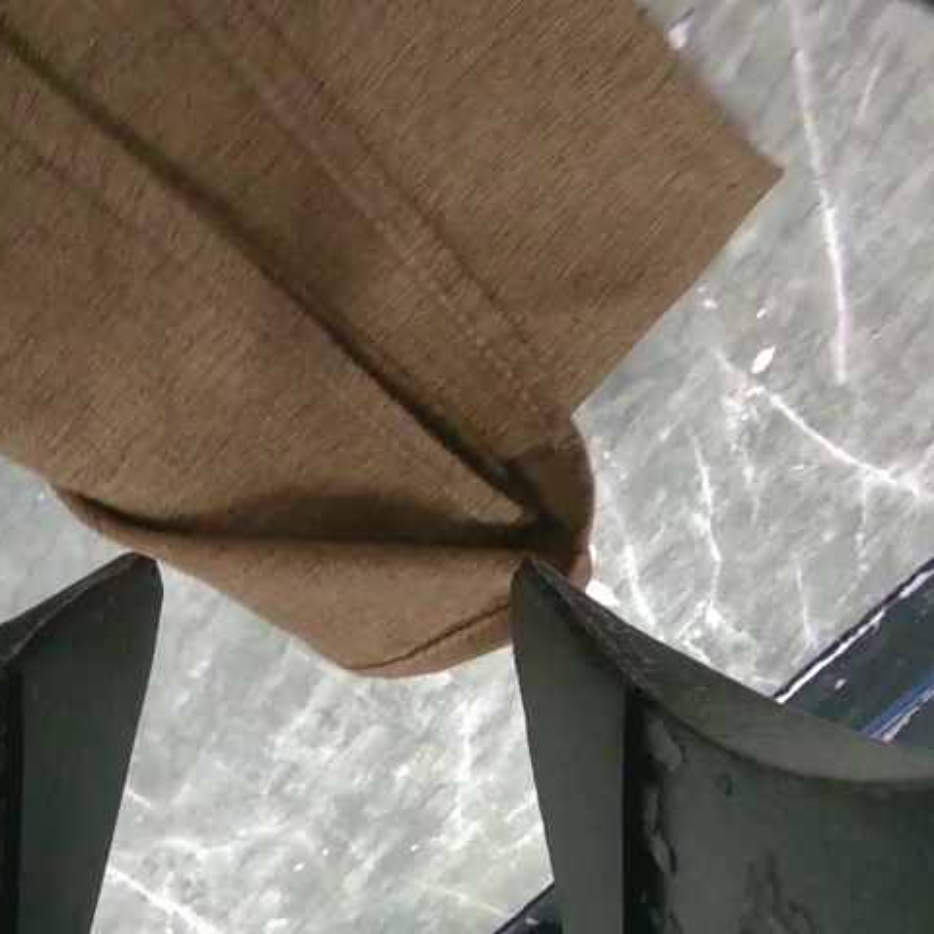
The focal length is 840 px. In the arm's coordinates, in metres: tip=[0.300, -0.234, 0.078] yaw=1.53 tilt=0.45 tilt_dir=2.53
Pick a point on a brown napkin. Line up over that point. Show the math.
Brown napkin: pixel (255, 248)
Where the gripper would land: (281, 435)
Error right in the picture ≈ -0.004 m
Error up in the picture ≈ 0.043 m
Picture right, in the arm's axes = (cos(yaw), sin(yaw)) = (cos(1.53), sin(1.53)) = (0.041, 0.999)
Picture up, in the arm's axes = (-sin(yaw), cos(yaw)) = (-0.999, 0.041)
Move = error right * picture right + error up * picture up = -0.004 * (0.041, 0.999) + 0.043 * (-0.999, 0.041) = (-0.043, -0.002) m
New position = tip + move = (0.300, -0.234) + (-0.043, -0.002) = (0.257, -0.236) m
Length of the move = sqrt((-0.043)^2 + (-0.002)^2) = 0.043 m
Lined up already (within 0.02 m)? 0.043 >= 0.02, so no
